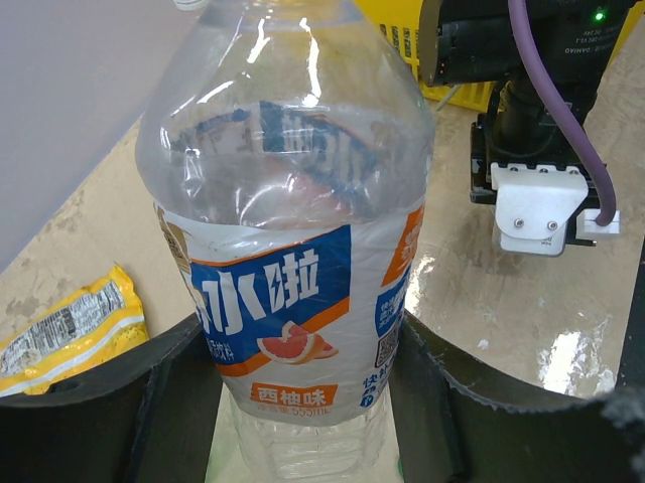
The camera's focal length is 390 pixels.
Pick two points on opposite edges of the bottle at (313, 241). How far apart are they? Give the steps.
Actual size ≈ 5.5 cm
Edges: (160, 220), (413, 255)
Size in the image = √((413 - 160)² + (255 - 220)²) = 255 px
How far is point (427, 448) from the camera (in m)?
0.089
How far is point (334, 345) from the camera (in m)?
0.094
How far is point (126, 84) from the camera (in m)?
0.609
